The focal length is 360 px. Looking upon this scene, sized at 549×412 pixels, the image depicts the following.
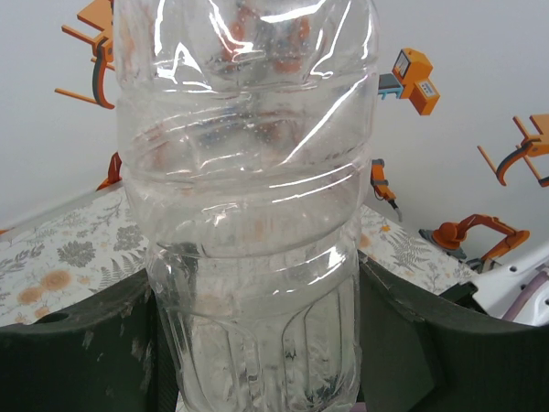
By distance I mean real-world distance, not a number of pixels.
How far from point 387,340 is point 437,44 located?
2.559 feet

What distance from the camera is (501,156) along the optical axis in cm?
73.9

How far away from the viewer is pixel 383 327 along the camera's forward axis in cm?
9.2

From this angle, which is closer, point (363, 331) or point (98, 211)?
point (363, 331)

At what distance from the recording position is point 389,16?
29.36 inches

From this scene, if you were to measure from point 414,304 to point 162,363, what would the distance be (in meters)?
0.073

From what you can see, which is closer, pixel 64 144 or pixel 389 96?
pixel 64 144

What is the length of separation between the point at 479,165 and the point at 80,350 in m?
0.859

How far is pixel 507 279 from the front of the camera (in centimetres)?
30.5

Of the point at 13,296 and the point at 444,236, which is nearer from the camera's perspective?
the point at 13,296

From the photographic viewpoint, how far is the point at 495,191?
0.776 metres

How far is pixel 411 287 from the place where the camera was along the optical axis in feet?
0.312

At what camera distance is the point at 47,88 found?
22.10 inches

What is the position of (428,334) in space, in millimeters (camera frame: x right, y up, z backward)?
(28, -24, -66)

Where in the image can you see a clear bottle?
(251,196)

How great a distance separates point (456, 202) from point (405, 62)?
0.337m

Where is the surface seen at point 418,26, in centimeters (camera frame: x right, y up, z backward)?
(29.0, 36.2, -72.2)

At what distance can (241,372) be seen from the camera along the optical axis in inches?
2.92
